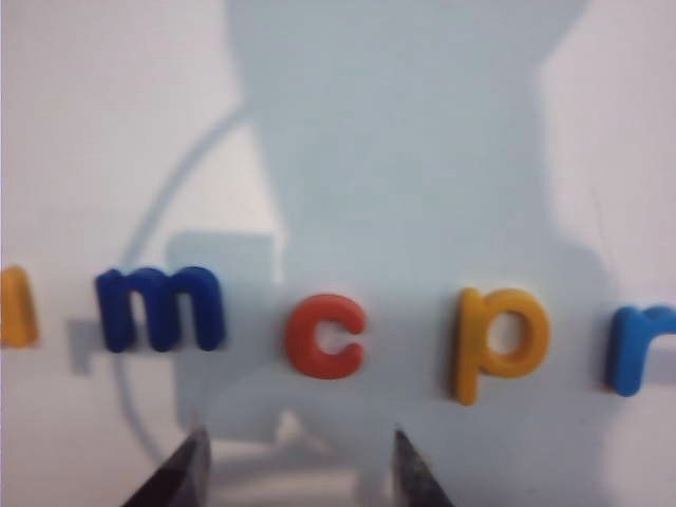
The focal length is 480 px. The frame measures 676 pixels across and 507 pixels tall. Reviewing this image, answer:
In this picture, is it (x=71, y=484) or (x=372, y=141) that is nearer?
(x=372, y=141)

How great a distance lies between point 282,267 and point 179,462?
60 millimetres

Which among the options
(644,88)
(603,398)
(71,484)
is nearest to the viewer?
(644,88)

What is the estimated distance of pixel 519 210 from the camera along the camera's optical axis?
12.3cm

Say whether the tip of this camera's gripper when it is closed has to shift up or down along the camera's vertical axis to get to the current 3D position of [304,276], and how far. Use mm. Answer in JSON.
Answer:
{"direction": "up", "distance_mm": 30}

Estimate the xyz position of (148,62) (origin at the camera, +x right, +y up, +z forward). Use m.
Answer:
(-0.050, 0.048, 0.123)

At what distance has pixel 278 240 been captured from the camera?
13.1 cm

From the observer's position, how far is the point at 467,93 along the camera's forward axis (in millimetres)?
118

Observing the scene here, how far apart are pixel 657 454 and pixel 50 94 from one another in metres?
0.19

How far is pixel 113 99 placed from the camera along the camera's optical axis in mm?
126

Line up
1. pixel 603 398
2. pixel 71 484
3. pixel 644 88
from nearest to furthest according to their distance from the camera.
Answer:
pixel 644 88 < pixel 603 398 < pixel 71 484

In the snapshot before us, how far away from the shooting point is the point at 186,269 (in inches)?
5.23

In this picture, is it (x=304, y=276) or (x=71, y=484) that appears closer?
(x=304, y=276)

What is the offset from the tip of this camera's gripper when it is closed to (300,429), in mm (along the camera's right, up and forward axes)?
(-4, -16, 49)

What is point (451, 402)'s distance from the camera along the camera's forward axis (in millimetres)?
138

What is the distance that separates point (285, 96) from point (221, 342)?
70mm

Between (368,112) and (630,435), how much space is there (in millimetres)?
116

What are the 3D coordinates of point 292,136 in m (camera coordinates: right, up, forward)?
(-0.013, 0.030, 0.124)

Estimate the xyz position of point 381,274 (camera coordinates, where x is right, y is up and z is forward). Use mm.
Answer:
(10, -6, 131)

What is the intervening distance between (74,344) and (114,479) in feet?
0.15

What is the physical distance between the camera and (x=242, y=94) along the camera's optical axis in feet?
0.40

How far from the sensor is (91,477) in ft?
0.51

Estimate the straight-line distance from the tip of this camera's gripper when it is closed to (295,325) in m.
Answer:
0.04

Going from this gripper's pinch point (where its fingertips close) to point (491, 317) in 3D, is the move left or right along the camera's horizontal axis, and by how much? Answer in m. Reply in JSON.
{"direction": "right", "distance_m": 0.047}

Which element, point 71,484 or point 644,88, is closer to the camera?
point 644,88

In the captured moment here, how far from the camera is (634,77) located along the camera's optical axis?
11.3cm

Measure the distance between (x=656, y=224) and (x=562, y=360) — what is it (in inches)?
1.68
